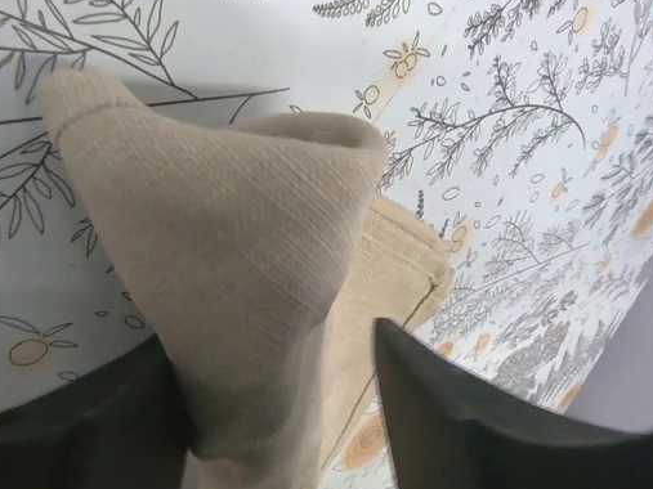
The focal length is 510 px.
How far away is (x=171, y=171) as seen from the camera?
0.085 m

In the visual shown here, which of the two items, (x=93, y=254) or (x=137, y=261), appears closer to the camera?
(x=137, y=261)

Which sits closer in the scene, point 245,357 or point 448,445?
point 448,445

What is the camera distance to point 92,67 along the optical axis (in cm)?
9.8

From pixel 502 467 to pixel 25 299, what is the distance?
104 mm

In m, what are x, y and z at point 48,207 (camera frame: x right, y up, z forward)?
(-0.060, 0.008, 0.105)

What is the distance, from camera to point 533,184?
24.8 centimetres

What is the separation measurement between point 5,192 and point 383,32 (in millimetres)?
104

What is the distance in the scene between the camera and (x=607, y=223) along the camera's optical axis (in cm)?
34.3

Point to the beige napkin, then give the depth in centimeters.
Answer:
[236, 234], 8.9 centimeters

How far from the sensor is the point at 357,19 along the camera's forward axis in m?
0.135

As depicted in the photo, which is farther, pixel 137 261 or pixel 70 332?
pixel 70 332

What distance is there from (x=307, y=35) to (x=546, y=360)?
376 mm

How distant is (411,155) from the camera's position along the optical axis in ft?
0.580

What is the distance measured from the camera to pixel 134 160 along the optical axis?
0.278 ft

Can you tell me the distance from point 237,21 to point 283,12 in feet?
0.041

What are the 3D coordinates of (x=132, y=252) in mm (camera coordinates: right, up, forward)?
(-36, -2, 91)

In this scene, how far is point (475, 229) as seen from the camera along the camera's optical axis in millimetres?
233
